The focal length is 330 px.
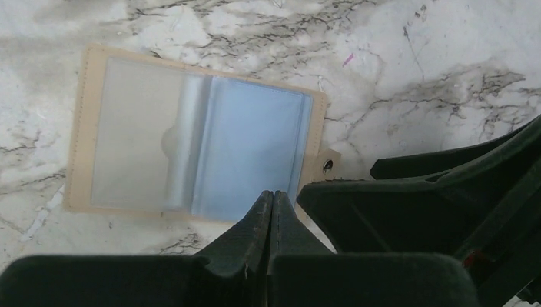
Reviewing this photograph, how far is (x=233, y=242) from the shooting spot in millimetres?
88

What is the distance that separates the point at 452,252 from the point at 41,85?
0.836 feet

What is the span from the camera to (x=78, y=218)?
0.759 ft

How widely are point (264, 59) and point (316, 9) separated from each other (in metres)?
0.052

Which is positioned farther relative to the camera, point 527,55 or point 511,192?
point 527,55

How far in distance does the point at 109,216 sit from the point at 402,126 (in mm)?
222

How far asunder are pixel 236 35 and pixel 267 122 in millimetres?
64

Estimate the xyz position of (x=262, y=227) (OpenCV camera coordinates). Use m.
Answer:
(-0.002, 0.022, 0.100)

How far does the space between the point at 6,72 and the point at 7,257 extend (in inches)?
4.74

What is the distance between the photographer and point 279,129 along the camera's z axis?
241mm

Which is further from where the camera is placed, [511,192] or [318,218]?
[318,218]

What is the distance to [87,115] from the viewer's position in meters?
0.227

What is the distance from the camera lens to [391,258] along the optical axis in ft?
0.110

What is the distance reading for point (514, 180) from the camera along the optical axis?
117mm

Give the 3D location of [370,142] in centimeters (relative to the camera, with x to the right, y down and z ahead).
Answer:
(7.6, -0.8, 24.9)

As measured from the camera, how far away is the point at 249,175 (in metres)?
0.241

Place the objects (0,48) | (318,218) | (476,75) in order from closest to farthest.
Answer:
(318,218) < (0,48) < (476,75)

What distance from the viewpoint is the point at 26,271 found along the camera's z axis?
34 millimetres

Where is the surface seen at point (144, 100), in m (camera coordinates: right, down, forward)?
(-0.084, -0.036, 0.230)

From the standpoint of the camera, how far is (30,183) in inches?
8.91

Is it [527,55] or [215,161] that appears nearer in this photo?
[215,161]

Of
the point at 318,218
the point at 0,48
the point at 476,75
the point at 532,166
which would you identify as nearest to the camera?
the point at 532,166

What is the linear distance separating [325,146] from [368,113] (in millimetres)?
41
